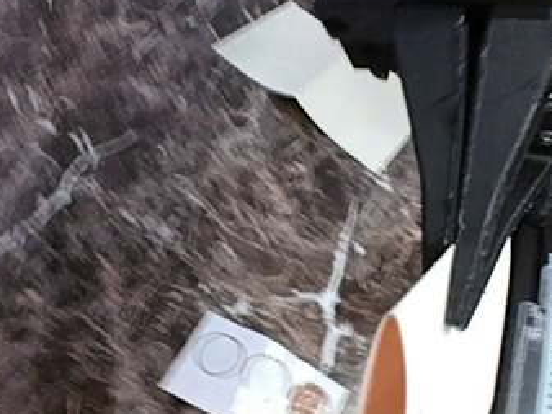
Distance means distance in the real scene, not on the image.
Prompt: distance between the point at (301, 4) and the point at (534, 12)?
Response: 53.4 cm

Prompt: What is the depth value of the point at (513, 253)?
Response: 49.6 cm

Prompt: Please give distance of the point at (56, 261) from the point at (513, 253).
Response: 39.7 cm

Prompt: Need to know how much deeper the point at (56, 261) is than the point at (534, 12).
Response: 25.7 cm

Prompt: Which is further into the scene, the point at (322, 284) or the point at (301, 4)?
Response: the point at (301, 4)

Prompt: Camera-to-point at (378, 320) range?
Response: 42.2 cm

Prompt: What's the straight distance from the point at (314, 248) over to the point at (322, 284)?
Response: 3.1 cm

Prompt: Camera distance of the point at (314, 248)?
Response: 44.3 cm

